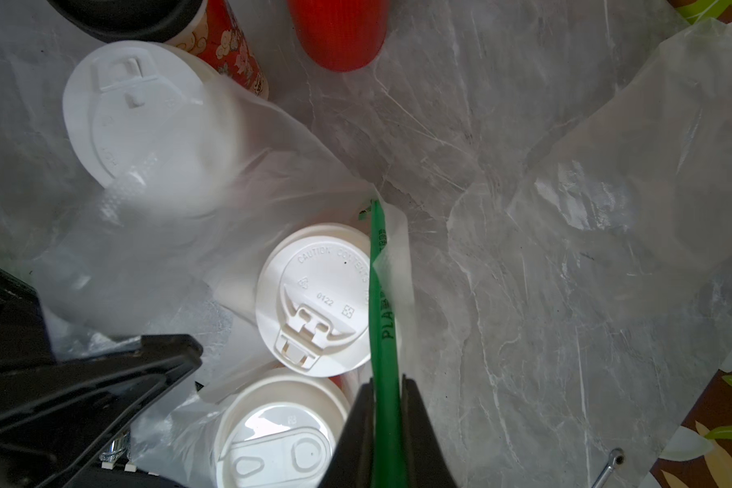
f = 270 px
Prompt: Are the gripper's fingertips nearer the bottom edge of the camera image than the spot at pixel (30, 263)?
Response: Yes.

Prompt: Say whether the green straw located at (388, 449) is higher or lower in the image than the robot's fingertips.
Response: In the image, the green straw located at (388, 449) appears lower than the robot's fingertips.

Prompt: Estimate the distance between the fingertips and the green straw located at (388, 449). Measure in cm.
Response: Around 2.4 cm to the green straw located at (388, 449).

